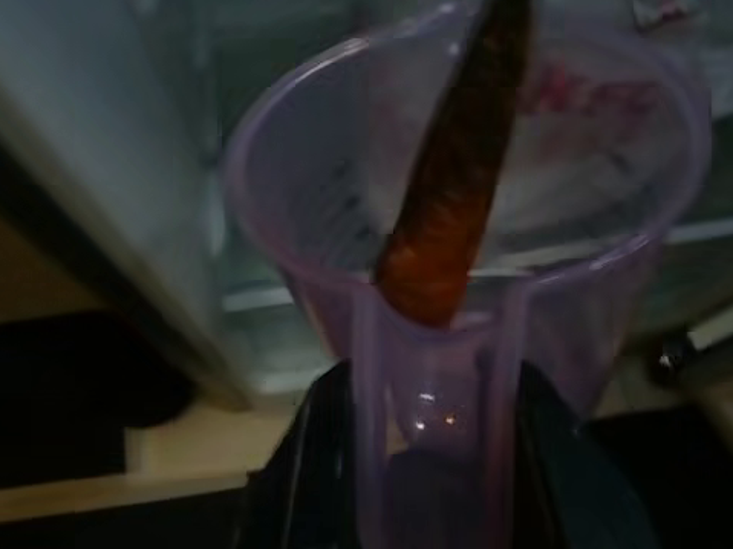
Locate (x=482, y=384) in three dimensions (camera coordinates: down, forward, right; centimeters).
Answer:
(1.6, 8.9, 1.7)

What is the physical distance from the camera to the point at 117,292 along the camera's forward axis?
275 mm

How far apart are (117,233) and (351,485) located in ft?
0.647

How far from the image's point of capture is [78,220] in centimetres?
22.1

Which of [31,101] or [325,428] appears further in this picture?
[31,101]

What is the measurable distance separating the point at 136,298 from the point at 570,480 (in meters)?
0.249

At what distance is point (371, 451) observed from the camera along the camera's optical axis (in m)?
0.086

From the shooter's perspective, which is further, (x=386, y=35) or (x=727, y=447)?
(x=727, y=447)

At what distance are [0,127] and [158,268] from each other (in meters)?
0.117

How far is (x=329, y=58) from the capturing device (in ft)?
0.405

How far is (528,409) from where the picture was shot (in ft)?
0.265

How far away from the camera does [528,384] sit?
0.083 meters

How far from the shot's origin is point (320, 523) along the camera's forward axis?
0.225ft

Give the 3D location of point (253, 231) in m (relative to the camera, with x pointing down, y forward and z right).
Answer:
(-0.007, 0.107, -0.020)

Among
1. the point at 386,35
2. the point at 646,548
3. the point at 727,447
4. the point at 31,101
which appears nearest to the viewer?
the point at 646,548

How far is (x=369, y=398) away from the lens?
8.7 centimetres

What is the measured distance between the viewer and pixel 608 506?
0.235 ft

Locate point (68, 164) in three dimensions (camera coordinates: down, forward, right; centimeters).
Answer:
(-3.7, 20.3, -10.0)

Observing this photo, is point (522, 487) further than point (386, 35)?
No

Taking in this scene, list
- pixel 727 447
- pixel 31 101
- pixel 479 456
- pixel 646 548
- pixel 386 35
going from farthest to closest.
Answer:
pixel 727 447
pixel 31 101
pixel 386 35
pixel 479 456
pixel 646 548

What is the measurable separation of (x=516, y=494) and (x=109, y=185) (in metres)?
0.210

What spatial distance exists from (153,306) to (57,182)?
0.107m

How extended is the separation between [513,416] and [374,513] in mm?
25
